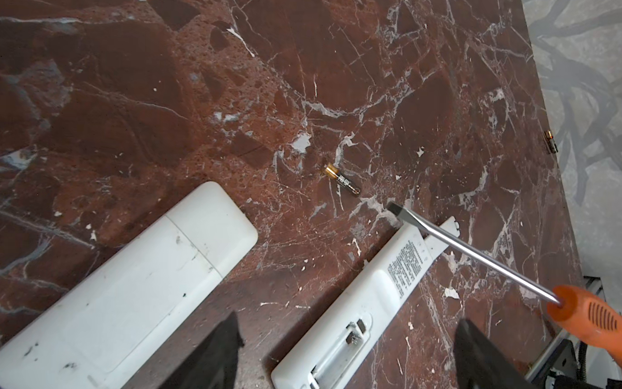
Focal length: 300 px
Between the spot at pixel [469, 3] and the spot at pixel [187, 249], the more distant from the lens is the spot at pixel [469, 3].
The nearer to the camera, of the spot at pixel [1, 212] and the spot at pixel [281, 44], is the spot at pixel [1, 212].
Along the camera's viewing axis, the spot at pixel [108, 110] is 0.203 metres out.
From where the picture was taken, the spot at pixel [344, 353] is about 0.256 metres away.
The spot at pixel [187, 249] lies at a distance from the spot at pixel [108, 110] of about 0.095 metres.
From the spot at pixel [485, 189] to the spot at pixel [1, 212] it is 0.466 metres.
The spot at pixel [485, 189] sits 0.406 metres from the camera.
The straight-line distance between the spot at pixel [281, 44] and the spot at pixel [344, 353] is 0.250 metres.
